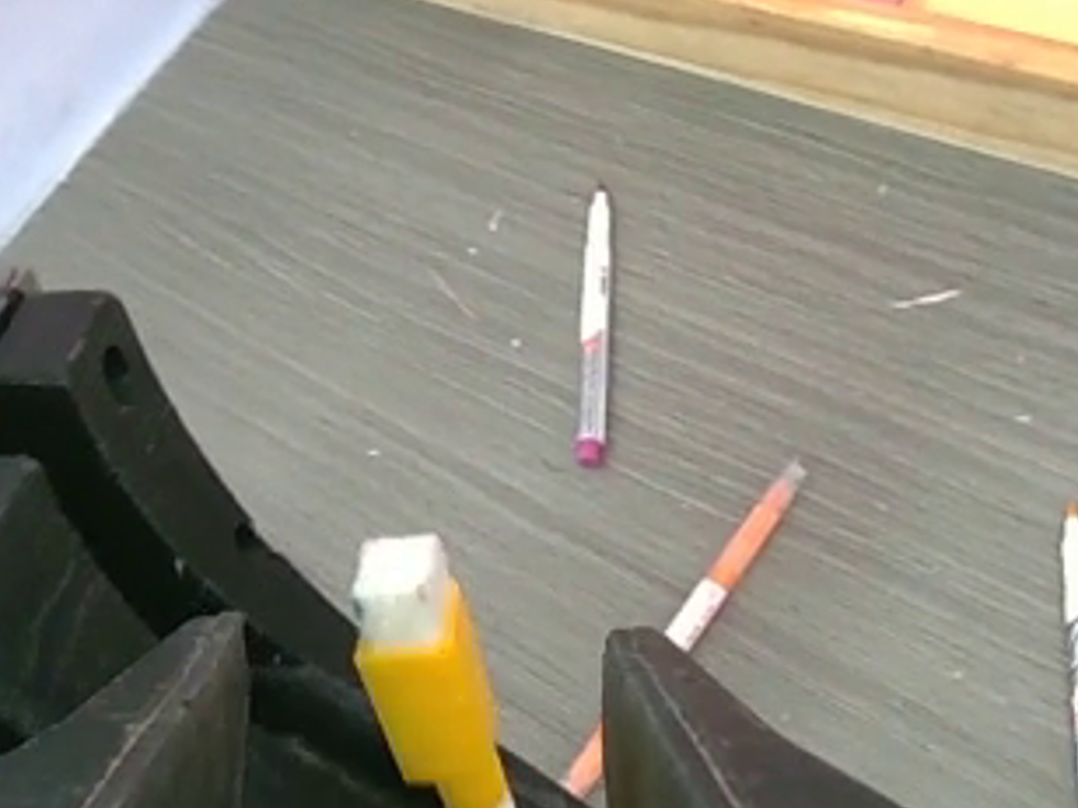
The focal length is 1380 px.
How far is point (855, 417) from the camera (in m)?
0.495
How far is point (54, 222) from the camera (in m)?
0.703
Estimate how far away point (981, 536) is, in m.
0.458
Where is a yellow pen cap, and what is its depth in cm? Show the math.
Location: (425, 673)
Opposite edges: (369, 697), (483, 663)
Apparent span = sqrt((483 - 369)**2 + (697 - 663)**2) = 119 px
Actual span ~ 1.4 cm
Depth = focal length * actual span / apparent span = 1380 * 1.4 / 119 = 16.2 cm
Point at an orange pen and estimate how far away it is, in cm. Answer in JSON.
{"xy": [750, 540], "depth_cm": 48.1}
